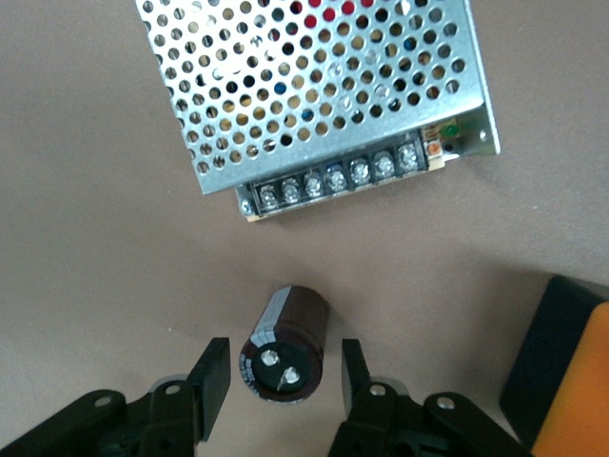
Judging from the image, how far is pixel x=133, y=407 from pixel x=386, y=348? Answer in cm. 10.6
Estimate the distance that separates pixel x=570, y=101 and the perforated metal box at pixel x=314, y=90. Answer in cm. 10.4
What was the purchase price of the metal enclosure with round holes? The price of the metal enclosure cannot be determined from the photo.
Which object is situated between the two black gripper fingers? A dark brown cylindrical component with two metal terminals is between the gripper fingers.
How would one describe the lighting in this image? Rather dim, with soft shadows.
